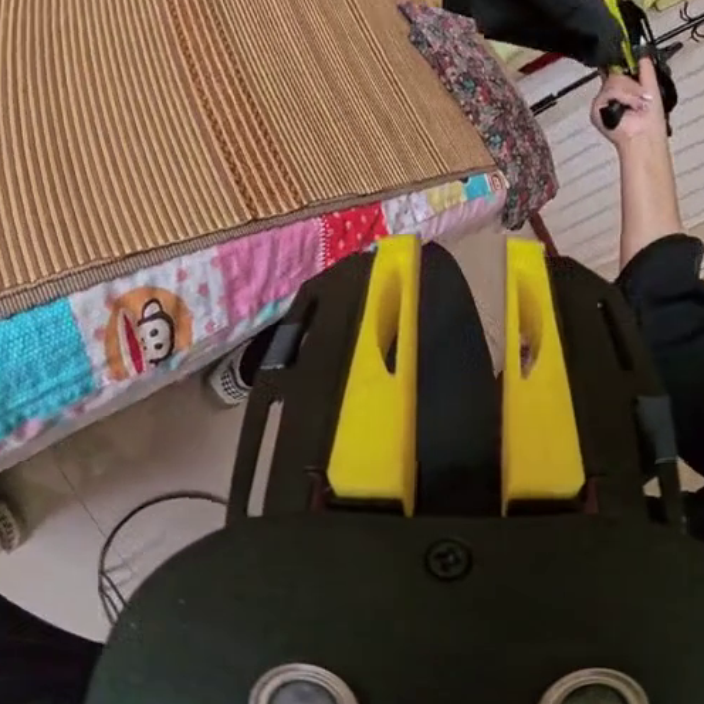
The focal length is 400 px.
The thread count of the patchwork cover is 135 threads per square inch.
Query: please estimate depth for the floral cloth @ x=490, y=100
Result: It's about 0.733 m away.
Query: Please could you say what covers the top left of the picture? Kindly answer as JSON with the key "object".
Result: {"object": "brown striped mat"}
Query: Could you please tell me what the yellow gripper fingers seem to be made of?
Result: They seem to be made of plastic.
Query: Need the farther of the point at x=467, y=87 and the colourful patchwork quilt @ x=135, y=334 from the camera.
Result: The point at x=467, y=87 is deeper.
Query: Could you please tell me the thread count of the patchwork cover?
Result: 135 threads per square inch
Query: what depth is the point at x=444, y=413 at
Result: Approximately 0.480 m.
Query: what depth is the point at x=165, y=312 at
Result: Around 0.309 m.
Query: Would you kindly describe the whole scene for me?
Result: A black gripper with two yellow fingers is held over a tiled floor beside what looks like a bed. The bed has a brown striped mat on top and a colourful patchwork cover with a cartoon monkey face along its side. At the upper right, a person's hand is holding another black and yellow device.
